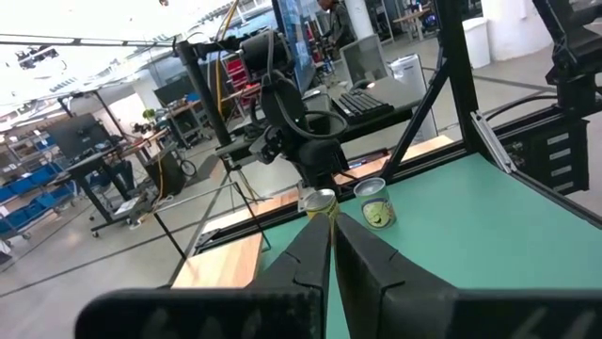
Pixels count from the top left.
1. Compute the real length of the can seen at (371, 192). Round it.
About 10cm
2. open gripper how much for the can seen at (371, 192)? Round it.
About 6cm
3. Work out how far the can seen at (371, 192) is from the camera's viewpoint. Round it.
About 59cm
